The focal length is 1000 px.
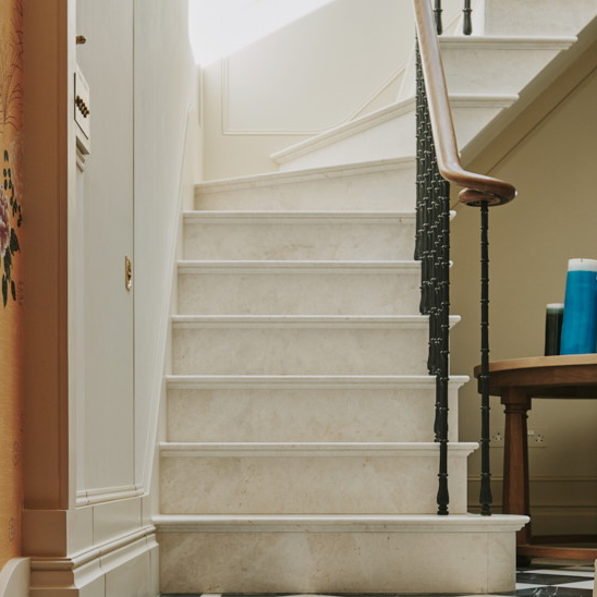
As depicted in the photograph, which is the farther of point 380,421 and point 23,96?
point 380,421

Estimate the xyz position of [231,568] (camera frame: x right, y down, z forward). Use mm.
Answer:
(-167, 670, 2462)

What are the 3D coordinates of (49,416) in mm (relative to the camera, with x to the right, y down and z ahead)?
(-399, 190, 1605)

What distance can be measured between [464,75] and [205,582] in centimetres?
205

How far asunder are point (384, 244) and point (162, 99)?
3.03ft

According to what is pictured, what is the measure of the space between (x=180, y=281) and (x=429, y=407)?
99 cm

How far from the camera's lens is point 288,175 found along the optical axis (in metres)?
3.92

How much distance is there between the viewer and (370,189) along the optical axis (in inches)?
151

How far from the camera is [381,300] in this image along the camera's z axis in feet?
10.9

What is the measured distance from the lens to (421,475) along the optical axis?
2657 mm

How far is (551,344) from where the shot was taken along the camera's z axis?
3253 mm

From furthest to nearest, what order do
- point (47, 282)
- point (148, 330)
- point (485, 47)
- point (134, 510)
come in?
point (485, 47), point (148, 330), point (134, 510), point (47, 282)

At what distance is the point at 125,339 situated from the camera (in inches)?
87.9

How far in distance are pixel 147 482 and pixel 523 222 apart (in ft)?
6.96

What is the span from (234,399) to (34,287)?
4.42 feet

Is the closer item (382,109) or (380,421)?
(380,421)

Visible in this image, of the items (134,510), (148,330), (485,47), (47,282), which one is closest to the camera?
(47,282)

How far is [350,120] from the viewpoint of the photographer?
463 cm

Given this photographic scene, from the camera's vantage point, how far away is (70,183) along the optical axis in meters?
1.66

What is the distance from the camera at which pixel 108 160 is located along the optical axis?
208 centimetres

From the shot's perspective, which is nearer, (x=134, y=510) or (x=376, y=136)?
(x=134, y=510)

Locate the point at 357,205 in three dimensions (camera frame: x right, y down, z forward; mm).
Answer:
(226, -352, 3846)

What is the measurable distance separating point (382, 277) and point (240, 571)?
1217 mm
